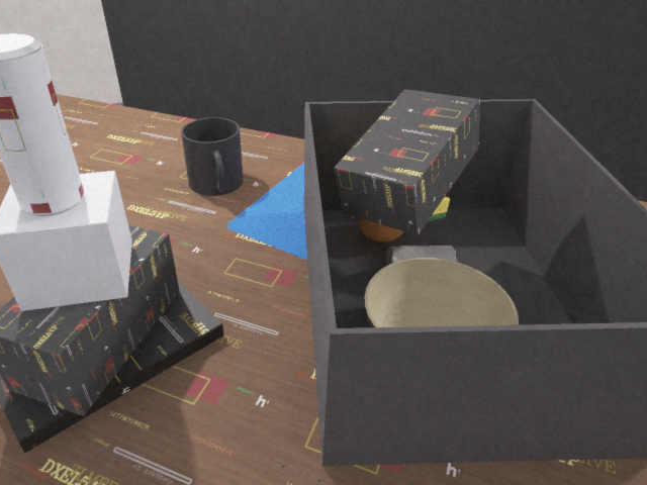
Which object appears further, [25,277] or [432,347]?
[25,277]

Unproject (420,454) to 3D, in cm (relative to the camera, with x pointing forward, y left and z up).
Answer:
(45.4, -8.3, -18.3)

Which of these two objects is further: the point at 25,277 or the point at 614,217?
the point at 614,217

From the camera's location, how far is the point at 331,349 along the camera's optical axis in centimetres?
36.2

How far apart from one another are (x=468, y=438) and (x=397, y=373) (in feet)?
0.37

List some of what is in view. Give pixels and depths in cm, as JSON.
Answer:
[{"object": "mug", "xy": [212, 156], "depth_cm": 75.7}, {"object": "box", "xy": [408, 160], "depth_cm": 51.9}, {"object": "can", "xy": [24, 121], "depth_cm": 36.6}]

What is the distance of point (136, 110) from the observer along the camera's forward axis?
1.05 meters

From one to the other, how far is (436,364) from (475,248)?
36.1 cm

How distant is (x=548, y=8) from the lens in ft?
3.11

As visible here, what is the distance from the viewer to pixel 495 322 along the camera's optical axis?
55.8 centimetres

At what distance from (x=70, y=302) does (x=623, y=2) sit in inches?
38.52

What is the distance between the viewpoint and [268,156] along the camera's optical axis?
2.972ft

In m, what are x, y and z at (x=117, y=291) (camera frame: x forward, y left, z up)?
(0.459, 0.187, -0.045)

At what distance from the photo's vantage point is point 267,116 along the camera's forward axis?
1271mm

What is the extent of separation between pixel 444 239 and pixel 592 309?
210 mm

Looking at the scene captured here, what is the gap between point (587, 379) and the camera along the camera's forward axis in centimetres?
40.2

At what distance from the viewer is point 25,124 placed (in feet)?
1.21

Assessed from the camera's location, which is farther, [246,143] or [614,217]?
[246,143]
